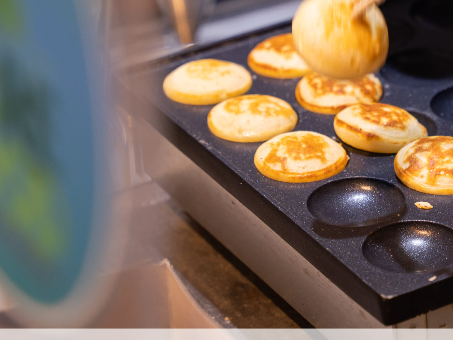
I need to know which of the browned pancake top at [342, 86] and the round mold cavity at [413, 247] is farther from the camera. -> the browned pancake top
